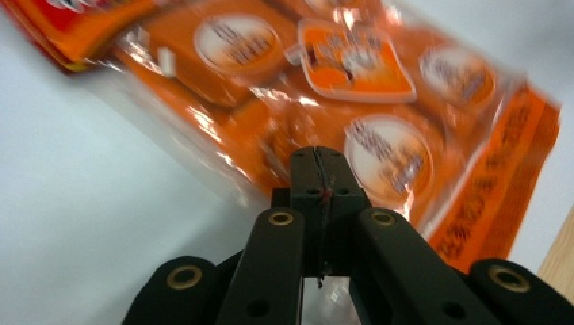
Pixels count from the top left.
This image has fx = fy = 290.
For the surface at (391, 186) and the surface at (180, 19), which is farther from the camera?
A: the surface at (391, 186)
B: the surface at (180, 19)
B
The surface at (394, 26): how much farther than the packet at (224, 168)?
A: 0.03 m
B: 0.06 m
A
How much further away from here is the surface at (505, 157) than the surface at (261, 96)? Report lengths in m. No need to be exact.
0.03 m
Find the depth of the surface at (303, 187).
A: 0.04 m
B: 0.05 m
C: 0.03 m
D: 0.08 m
D
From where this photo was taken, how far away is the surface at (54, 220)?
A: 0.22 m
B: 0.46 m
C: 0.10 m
C
